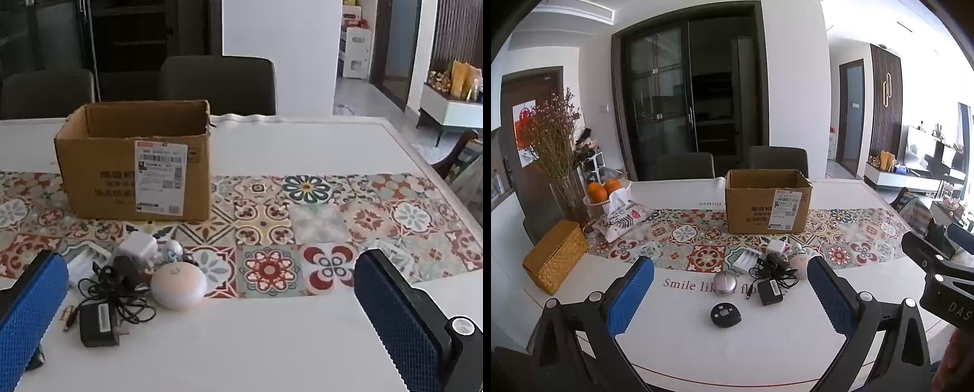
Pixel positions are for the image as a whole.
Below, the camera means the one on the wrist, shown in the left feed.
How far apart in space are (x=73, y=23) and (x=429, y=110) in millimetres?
2641

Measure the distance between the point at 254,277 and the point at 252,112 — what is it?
691 mm

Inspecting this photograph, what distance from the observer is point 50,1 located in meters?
1.453

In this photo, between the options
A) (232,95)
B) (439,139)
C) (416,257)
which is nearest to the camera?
(416,257)

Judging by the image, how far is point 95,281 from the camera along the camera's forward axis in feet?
1.436

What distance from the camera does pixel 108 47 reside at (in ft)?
6.574

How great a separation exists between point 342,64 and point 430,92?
4.710ft

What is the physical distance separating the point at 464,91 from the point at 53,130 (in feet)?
8.926

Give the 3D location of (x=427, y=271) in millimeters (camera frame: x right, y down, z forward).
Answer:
(288, 123, 470)

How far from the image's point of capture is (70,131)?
516 mm

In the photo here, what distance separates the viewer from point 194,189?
50.9 centimetres

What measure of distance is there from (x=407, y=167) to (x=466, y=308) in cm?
38.8

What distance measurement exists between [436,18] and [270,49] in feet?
5.511

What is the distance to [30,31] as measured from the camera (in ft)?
5.053

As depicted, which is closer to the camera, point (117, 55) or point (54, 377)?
point (54, 377)

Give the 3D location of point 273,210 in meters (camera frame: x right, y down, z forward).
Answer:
(0.055, 0.024, 0.593)

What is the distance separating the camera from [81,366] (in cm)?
33.5

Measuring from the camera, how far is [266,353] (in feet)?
1.223

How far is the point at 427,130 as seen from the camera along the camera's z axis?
8.702ft

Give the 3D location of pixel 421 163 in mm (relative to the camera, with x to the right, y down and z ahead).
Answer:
(422, -63, 727)

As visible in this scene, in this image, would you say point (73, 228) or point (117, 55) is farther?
point (117, 55)

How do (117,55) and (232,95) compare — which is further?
(117,55)

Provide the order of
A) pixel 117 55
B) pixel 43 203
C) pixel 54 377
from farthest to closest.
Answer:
1. pixel 117 55
2. pixel 43 203
3. pixel 54 377
